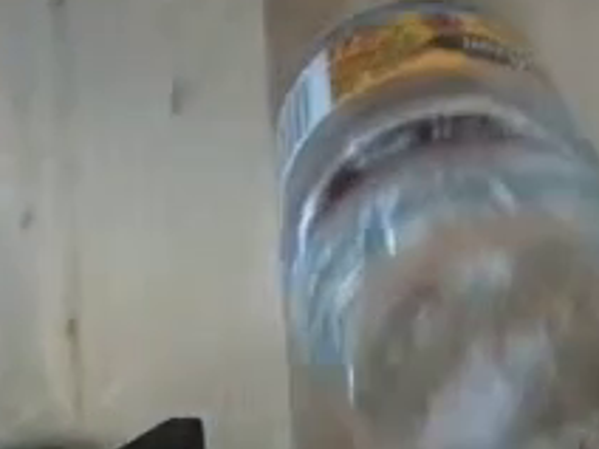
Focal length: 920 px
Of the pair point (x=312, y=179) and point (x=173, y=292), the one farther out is point (x=173, y=292).
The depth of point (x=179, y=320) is 15.6 centimeters.
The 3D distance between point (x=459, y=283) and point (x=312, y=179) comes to 2.4 centimeters.
